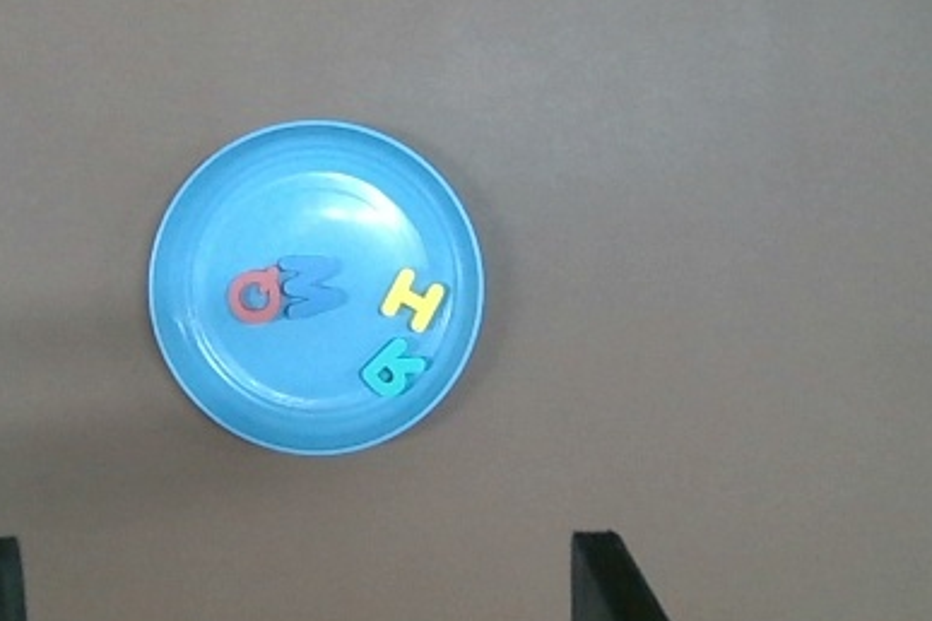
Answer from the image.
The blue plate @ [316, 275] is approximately 197 mm in width.
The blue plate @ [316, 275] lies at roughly 564 mm from the camera.
